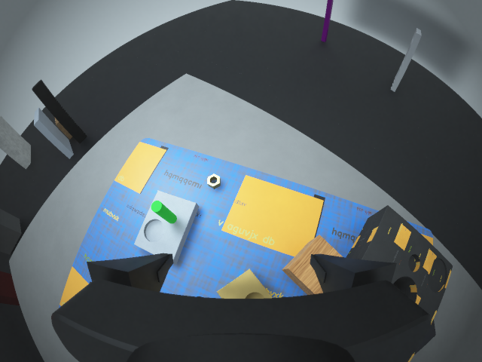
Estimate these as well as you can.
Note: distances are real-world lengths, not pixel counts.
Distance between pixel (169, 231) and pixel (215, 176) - 11 cm
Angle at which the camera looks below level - 63 degrees
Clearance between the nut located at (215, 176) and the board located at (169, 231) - 4 cm
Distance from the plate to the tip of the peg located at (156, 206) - 5 cm
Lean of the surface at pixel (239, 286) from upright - 90 degrees
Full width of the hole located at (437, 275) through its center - 5 cm
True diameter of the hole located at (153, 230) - 4 cm
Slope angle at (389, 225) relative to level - 0 degrees
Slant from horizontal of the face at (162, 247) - 0 degrees
